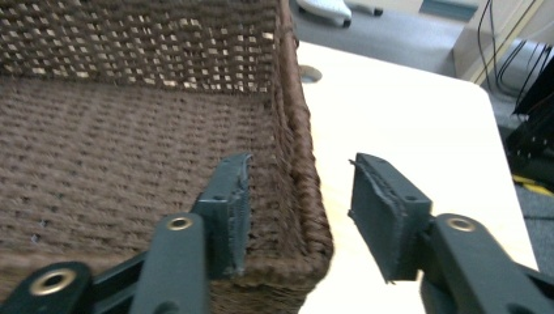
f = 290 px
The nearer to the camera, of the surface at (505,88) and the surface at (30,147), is the surface at (30,147).
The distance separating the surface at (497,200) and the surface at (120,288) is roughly 32.6 centimetres.
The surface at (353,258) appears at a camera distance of 22.4 centimetres.
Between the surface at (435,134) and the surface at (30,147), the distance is 42.0 centimetres.
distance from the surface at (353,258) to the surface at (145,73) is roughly 28.8 centimetres
